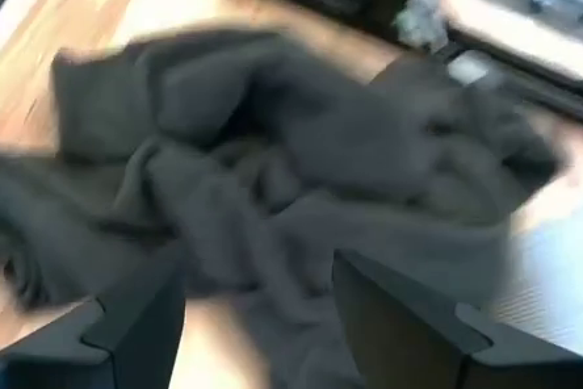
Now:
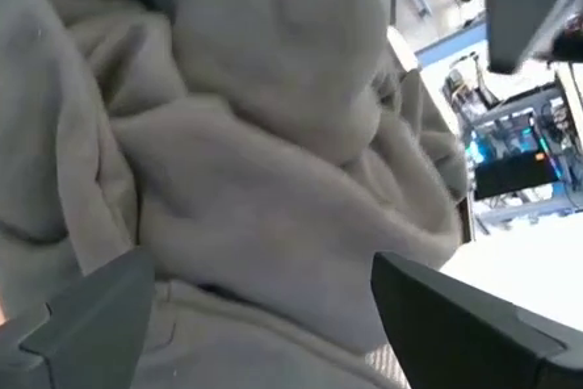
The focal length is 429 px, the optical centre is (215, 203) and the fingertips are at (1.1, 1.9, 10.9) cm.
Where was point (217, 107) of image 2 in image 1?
[321, 195]
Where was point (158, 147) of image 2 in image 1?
[296, 229]
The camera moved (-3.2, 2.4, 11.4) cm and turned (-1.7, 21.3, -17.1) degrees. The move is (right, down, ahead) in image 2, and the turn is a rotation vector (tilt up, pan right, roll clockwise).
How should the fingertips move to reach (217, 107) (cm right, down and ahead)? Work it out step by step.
In image 1: (321, 195)
Lens distortion: small
With the camera's turn undone = (321, 195) rotated by (1.7, -21.3, 17.1) degrees = (161, 190)
Shift in y = 190 − 107 = 83 px
Pixels from centre = 190 − 203 = -13 px
Depth = (focal length × move down − pixels from centre × move ahead) / shift = (429 × 2.4 − (-13) × 11.4) / 83 = (1029.6 − (-148.2)) / 83 = 1177.8 / 83 = 14.2 cm
Right of the camera = (x − centre x) × depth / focal length = (217 − 215) × 14.2 / 429 = 0.1 cm
Down from the camera = (y − centre y) × depth / focal length = (107 − 203) × 14.2 / 429 = -3.2 cm
Offset = (right, down, depth) − fingertips = (0.1, -3.2, 14.2) − (1.1, 1.9, 10.9) = (-1.0, -5.1, 3.3) cm
Between the fingers? no
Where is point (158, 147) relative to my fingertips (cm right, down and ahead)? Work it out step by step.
In image 1: (296, 229)
Lens distortion: small
With the camera's turn undone = (296, 229) rotated by (1.7, -21.3, 17.1) degrees = (128, 215)
Shift in y = 215 − 147 = 68 px
Pixels from centre = 215 − 203 = 12 px
Depth = (focal length × move down − pixels from centre × move ahead) / shift = (429 × 2.4 − 12 × 11.4) / 68 = (1029.6 − 136.8) / 68 = 892.8 / 68 = 13.1 cm
Right of the camera = (x − centre x) × depth / focal length = (158 − 215) × 13.1 / 429 = -1.7 cm
Down from the camera = (y − centre y) × depth / focal length = (147 − 203) × 13.1 / 429 = -1.7 cm
Offset = (right, down, depth) − fingertips = (-1.7, -1.7, 13.1) − (1.1, 1.9, 10.9) = (-2.8, -3.6, 2.2) cm
Between the fingers? no
